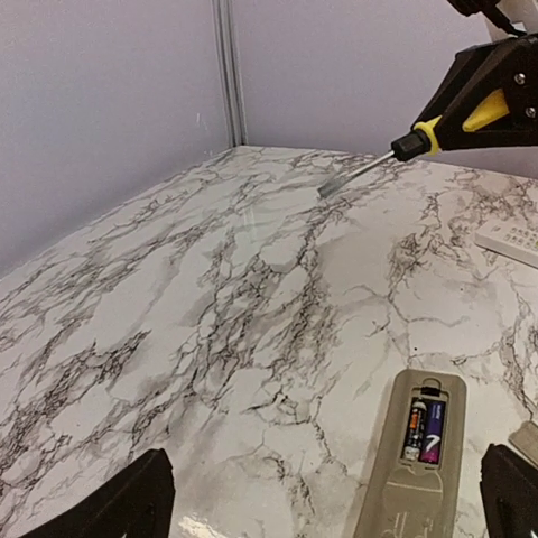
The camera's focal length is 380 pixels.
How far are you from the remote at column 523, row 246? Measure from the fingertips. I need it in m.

0.364 m

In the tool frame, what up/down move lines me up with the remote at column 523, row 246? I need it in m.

0.034 m down

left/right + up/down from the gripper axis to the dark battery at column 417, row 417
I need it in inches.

2.1 in to the right, 2.9 in down

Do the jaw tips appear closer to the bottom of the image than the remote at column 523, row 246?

Yes

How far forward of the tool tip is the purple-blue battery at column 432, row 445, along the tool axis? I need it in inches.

2.9 in

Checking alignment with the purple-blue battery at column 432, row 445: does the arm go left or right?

Right

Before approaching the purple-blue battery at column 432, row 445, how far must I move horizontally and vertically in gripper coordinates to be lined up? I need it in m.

0.060 m to the right, 0.078 m down

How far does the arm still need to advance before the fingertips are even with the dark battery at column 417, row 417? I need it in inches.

3.7 in

